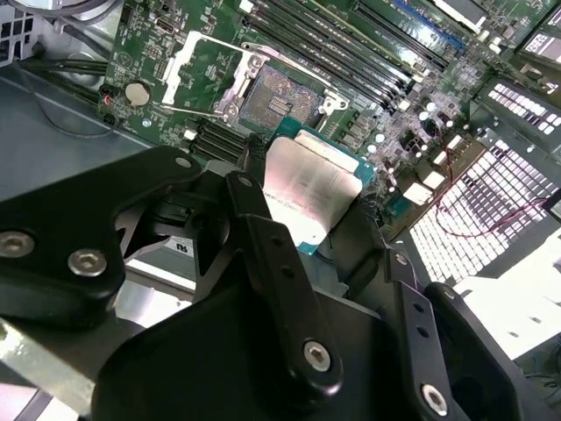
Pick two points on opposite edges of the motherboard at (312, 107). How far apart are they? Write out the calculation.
Real size ≈ 32.8 cm
Edges: (99, 107), (468, 107)
Size in the image = 468 - 99 = 369 px
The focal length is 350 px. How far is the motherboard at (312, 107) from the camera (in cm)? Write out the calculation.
Distance from the camera = focal length × real size / size in the image = 350 × 32.8 / 369 = 31.1 cm
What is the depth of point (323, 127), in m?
0.32
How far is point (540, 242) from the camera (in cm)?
20.4
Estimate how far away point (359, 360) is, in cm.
7.5
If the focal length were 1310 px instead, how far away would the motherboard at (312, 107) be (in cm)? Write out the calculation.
Distance from the camera = focal length × real size / size in the image = 1310 × 32.8 / 369 = 116.4 cm
